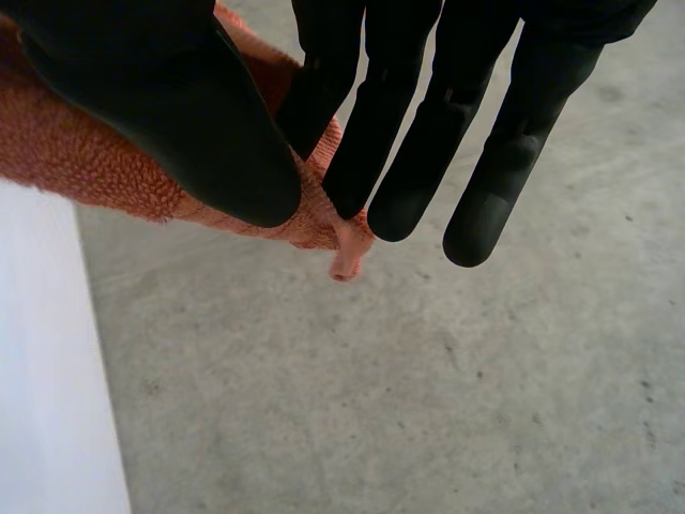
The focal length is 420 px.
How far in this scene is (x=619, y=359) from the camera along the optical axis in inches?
27.03

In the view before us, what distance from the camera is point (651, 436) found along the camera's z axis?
0.655m

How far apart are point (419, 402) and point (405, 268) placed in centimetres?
22.4

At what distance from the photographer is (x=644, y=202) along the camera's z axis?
0.754m

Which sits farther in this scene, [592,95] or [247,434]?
[592,95]

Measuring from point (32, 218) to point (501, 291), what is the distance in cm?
77.4

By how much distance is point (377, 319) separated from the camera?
2.365 feet

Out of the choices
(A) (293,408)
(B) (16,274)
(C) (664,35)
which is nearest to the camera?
(B) (16,274)

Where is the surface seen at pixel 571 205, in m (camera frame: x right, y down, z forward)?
(0.420, -0.088, 0.759)

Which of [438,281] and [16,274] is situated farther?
[438,281]

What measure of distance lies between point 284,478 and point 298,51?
799mm

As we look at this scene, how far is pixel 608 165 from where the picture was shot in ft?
2.545

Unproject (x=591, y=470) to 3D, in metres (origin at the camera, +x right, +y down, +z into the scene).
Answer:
(0.391, 0.336, 0.646)

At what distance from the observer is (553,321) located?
2.318ft

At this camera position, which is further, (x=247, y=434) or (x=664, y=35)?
(x=664, y=35)

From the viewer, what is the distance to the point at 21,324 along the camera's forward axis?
0.558 meters

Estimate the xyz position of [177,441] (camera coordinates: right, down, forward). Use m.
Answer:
(-0.264, 0.307, 0.684)

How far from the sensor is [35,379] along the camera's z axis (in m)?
0.549

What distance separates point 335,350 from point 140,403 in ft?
1.109

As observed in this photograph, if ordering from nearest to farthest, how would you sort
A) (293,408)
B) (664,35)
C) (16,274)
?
(16,274) → (293,408) → (664,35)

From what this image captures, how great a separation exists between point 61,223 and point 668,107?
114.4 centimetres

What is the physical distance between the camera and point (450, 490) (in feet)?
2.124

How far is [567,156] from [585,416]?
0.456 m
